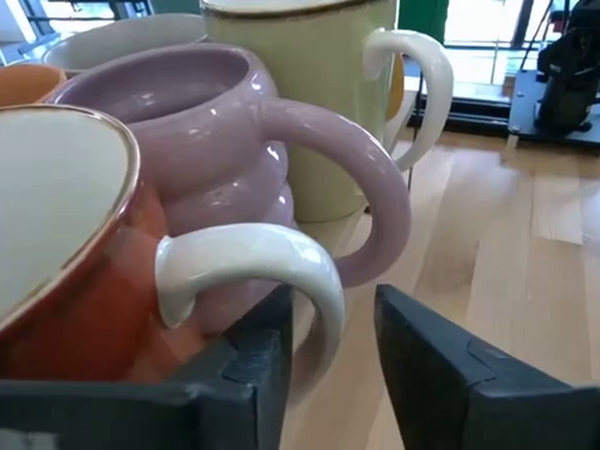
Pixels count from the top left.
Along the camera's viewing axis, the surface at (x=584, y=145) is 51.6 centimeters out.
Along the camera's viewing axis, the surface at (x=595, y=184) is 47.9 centimeters out.
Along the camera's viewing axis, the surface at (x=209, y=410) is 3.7 centimeters out.
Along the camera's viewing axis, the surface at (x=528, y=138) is 54.1 centimeters out.
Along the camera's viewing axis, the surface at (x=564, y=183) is 48.4 centimeters out.
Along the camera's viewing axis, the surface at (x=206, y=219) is 13.6 centimeters out.
